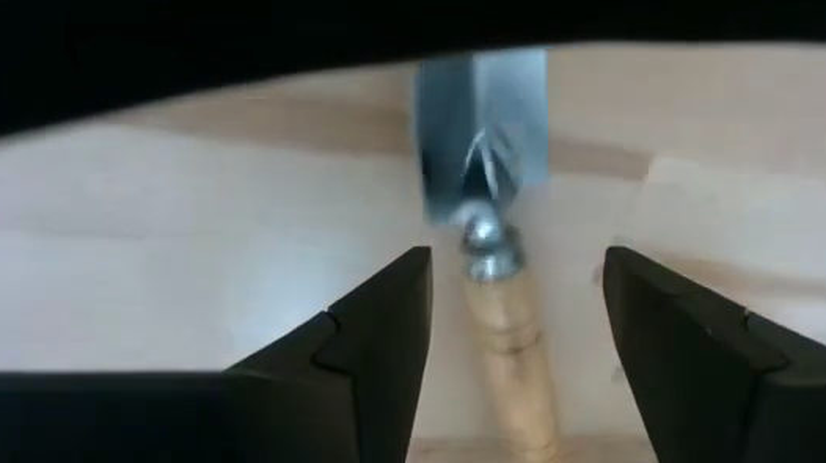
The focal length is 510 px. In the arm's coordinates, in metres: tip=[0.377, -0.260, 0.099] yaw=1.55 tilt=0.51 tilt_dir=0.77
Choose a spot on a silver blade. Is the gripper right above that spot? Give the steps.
Silver blade: at (476, 134)
Where the gripper would land: (478, 197)
Offset right in the picture ≈ 0.001 m
Offset up in the picture ≈ 0.017 m
Picture right, in the arm's axes = (cos(yaw), sin(yaw)) = (cos(1.55), sin(1.55)) = (0.021, 1.000)
Picture up, in the arm's axes = (-sin(yaw), cos(yaw)) = (-1.000, 0.021)
Move = offset right × picture right + offset up × picture up = 0.001 × (0.021, 1.000) + 0.017 × (-1.000, 0.021) = (-0.017, 0.001) m
Target = tip + move = (0.377, -0.260) + (-0.017, 0.001) = (0.360, -0.259) m
Length of the move = √((-0.017)² + 0.001²) = 0.017 m
Lined up (within 0.02 m)? 0.017 < 0.02, so yes
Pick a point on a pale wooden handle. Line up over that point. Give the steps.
Pale wooden handle: at (506, 360)
Where the gripper would land: (478, 197)
Offset right in the picture ≈ 0.004 m
Offset up in the picture ≈ -0.060 m
Picture right, in the arm's axes = (cos(yaw), sin(yaw)) = (cos(1.55), sin(1.55)) = (0.021, 1.000)
Picture up, in the arm's axes = (-sin(yaw), cos(yaw)) = (-1.000, 0.021)
Move = offset right × picture right + offset up × picture up = 0.004 × (0.021, 1.000) + (-0.060) × (-1.000, 0.021) = (0.060, 0.003) m
Target = tip + move = (0.377, -0.260) + (0.060, 0.003) = (0.437, -0.257) m
Length of the move = √(0.060² + 0.003²) = 0.060 m
Lined up already (within 0.02 m)? 0.060 ≥ 0.02, so no
